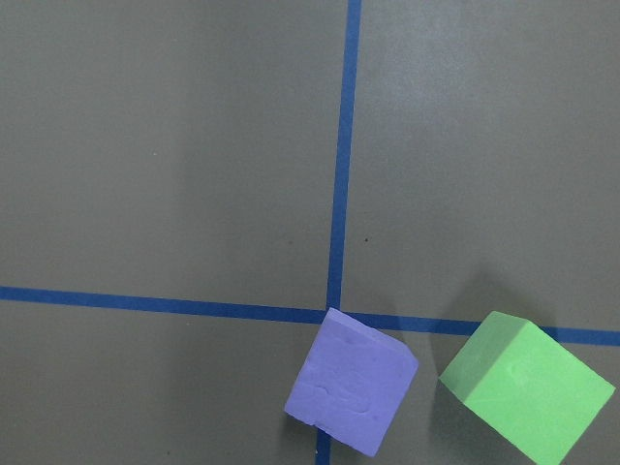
The span of the block at (x=356, y=375) from edge to edge is 59 millimeters.
